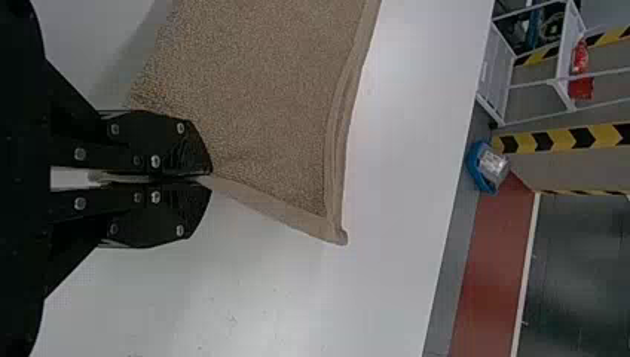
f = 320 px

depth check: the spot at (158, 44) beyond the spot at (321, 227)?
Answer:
No
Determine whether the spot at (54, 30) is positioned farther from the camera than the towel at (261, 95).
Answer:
No
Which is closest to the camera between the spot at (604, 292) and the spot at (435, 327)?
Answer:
spot at (435, 327)
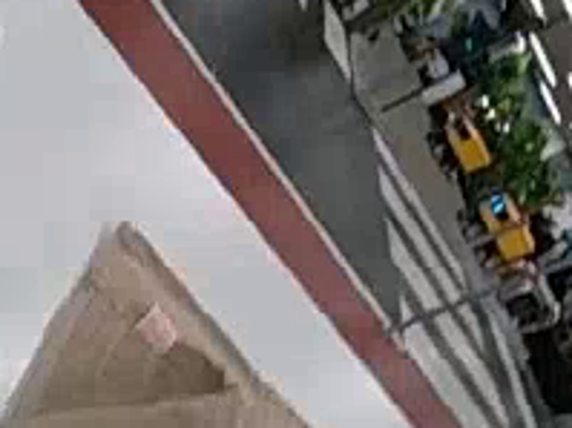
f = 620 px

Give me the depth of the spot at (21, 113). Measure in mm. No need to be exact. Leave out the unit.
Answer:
376
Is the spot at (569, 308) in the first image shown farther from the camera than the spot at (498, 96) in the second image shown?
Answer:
No
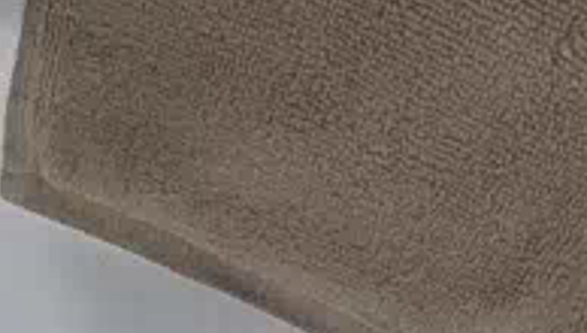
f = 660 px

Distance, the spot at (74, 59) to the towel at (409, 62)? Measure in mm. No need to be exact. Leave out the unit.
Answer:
93
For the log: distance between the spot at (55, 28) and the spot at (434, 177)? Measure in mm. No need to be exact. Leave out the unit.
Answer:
113
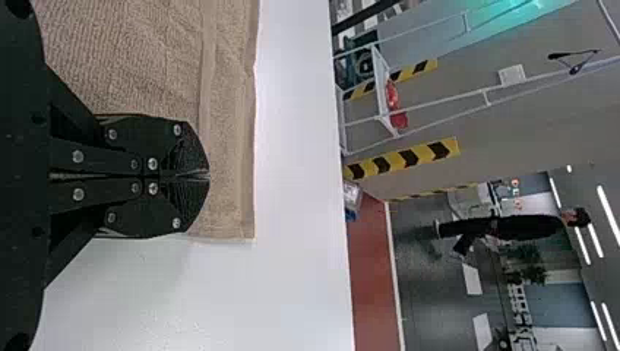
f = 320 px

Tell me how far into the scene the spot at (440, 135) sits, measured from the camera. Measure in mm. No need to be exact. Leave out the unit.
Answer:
1992
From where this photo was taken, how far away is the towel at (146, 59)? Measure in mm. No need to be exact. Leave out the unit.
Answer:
204
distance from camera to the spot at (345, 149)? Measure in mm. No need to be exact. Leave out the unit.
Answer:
2284
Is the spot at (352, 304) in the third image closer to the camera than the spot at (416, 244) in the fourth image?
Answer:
Yes
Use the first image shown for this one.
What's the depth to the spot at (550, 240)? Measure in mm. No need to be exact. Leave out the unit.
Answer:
2852
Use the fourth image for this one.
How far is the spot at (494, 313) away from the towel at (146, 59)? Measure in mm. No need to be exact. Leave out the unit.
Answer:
9289
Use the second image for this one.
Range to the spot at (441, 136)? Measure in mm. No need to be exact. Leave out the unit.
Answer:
9682
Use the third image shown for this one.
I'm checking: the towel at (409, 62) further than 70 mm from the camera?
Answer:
Yes
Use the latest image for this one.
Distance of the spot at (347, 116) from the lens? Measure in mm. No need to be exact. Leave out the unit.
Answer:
2428
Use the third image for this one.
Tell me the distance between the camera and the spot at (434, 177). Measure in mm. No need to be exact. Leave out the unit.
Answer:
185
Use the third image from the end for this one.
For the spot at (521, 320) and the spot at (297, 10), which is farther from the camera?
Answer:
spot at (521, 320)
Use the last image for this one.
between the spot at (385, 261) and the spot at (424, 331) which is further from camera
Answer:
spot at (424, 331)
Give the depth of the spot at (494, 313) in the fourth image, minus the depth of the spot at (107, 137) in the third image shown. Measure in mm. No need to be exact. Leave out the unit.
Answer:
7396
